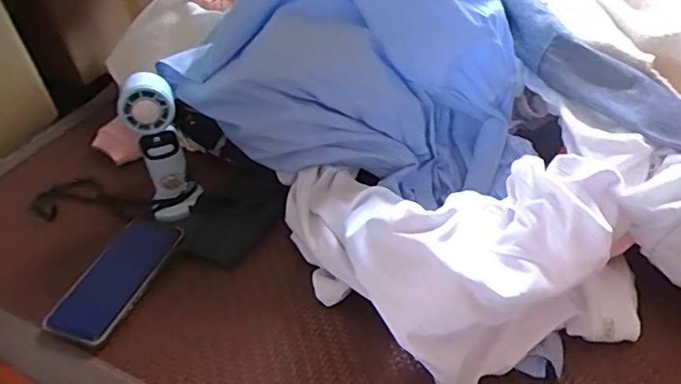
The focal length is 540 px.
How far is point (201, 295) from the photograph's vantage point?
1.890ft

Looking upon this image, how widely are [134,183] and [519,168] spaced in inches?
19.48

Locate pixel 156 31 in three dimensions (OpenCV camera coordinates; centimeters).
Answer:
(-28.0, -24.4, 82.0)

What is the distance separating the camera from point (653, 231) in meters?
0.465

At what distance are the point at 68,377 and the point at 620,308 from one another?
50.4 cm

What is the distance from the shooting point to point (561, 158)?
447 millimetres

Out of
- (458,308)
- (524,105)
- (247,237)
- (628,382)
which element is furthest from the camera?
(524,105)

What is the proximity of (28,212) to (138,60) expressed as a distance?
0.375 m

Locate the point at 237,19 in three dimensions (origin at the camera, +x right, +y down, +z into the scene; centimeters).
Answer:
(-12.2, -20.5, 64.0)

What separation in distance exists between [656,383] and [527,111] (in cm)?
35.7

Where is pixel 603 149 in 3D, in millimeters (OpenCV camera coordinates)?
(246, -40, 505)

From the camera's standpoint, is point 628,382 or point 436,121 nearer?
point 628,382

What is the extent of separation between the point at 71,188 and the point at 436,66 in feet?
1.544

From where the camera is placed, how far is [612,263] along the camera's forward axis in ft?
1.692

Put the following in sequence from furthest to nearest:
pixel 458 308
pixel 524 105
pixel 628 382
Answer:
1. pixel 524 105
2. pixel 628 382
3. pixel 458 308

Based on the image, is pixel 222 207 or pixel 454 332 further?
pixel 222 207

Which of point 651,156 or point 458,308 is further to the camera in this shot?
point 651,156

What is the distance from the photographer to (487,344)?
0.447 m

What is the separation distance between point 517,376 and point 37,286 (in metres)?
0.538

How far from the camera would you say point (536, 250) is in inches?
16.69

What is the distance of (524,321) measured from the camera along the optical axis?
0.445 meters

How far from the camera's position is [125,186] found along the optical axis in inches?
28.40

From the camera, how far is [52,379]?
496mm
